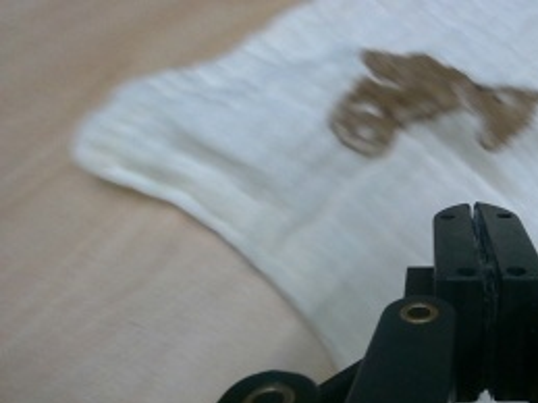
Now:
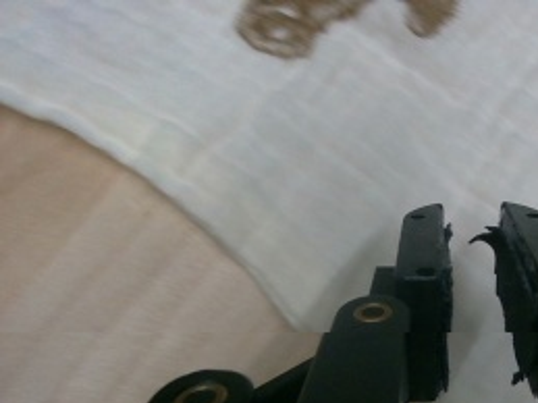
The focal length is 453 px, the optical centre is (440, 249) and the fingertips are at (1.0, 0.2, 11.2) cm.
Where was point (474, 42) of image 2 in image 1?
[536, 160]
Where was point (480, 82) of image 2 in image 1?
out of view
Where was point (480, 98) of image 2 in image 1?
[536, 207]
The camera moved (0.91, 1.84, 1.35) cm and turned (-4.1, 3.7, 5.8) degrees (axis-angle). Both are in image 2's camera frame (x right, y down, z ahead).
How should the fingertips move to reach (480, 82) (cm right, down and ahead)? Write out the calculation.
Match in image 1: out of view, so can't triangulate
Depth ≈ 14.6 cm
Right of the camera = (x − centre x) × depth ÷ focal length = (480 − 440) × 14.6 ÷ 453 = 1.3 cm
Down from the camera = (y − centre y) × depth ÷ focal length = (82 − 249) × 14.6 ÷ 453 = -5.4 cm
Offset = (right, down, depth) − fingertips = (1.3, -5.4, 14.6) − (1.0, 0.2, 11.2) = (0.3, -5.6, 3.4) cm
Between the fingers? no
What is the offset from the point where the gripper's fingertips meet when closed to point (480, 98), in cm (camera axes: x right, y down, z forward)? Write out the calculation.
Match in image 1: (536, 207)
Lens distortion: small
With the camera's turn undone = (536, 207) rotated by (4.1, -3.7, -5.8) degrees = (500, 167)
Parallax in y = 167 − 98 = 69 px
Pixels from centre = 167 − 249 = -82 px
Depth = (focal length × move down − pixels from centre × move ahead) ÷ parallax = (453 × 1.84 − (-82) × 1.35) ÷ 69 = (833.52 − (-110.7)) ÷ 69 = 944.22 ÷ 69 = 13.7 cm
Right of the camera = (x − centre x) × depth ÷ focal length = (480 − 440) × 13.7 ÷ 453 = 1.2 cm
Down from the camera = (y − centre y) × depth ÷ focal length = (98 − 249) × 13.7 ÷ 453 = -4.6 cm
Offset = (right, down, depth) − fingertips = (1.2, -4.6, 13.7) − (1.0, 0.2, 11.2) = (0.2, -4.8, 2.5) cm
Between the fingers? no
